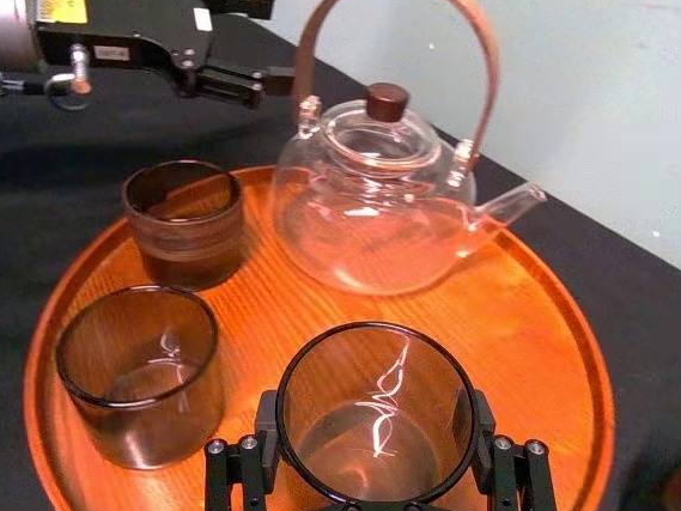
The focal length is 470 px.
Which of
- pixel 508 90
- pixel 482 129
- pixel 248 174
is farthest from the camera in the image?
pixel 508 90

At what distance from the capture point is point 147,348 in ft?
0.846

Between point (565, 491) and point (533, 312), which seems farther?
point (533, 312)

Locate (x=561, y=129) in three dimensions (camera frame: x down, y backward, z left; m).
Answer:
(-0.119, -0.438, -0.209)

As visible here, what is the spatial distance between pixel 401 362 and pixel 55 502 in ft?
0.498

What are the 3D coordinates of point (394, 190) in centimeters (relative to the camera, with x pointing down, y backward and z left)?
(-3.9, -28.3, -3.2)

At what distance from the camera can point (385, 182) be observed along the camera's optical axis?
11.16 inches

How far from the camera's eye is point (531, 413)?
0.861ft

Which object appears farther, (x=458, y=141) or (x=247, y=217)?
(x=458, y=141)

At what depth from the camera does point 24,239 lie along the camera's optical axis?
335mm

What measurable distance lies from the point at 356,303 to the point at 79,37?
0.752ft

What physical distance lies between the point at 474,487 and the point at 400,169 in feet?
0.578

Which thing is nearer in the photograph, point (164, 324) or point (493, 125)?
point (164, 324)

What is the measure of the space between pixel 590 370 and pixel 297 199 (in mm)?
210

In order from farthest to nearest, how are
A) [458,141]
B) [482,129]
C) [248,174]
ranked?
[458,141] → [248,174] → [482,129]

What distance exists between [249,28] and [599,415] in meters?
0.713

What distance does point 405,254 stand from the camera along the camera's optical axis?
0.967 ft

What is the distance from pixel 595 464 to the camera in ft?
0.761

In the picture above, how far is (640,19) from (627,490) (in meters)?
0.341

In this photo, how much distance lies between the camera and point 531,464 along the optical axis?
5.70 inches

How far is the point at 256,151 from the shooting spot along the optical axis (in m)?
0.461

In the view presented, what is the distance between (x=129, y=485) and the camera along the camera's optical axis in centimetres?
21.4

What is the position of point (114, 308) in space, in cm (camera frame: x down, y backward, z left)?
(2.5, -22.7, 10.8)
